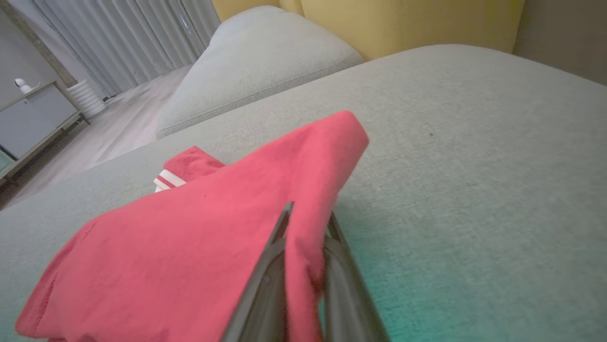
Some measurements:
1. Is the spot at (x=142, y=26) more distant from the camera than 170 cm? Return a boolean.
true
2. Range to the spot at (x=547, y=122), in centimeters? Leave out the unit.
16.9
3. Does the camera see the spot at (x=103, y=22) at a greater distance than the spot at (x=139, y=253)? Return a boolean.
true
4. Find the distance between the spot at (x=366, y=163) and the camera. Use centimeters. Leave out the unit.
18.7
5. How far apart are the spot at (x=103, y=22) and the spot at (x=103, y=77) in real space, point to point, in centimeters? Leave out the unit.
68.3
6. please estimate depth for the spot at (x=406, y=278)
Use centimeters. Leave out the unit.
12.3
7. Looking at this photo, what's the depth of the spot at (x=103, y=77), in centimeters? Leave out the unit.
302.8
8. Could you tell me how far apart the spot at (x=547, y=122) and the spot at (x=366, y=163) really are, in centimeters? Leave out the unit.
14.0
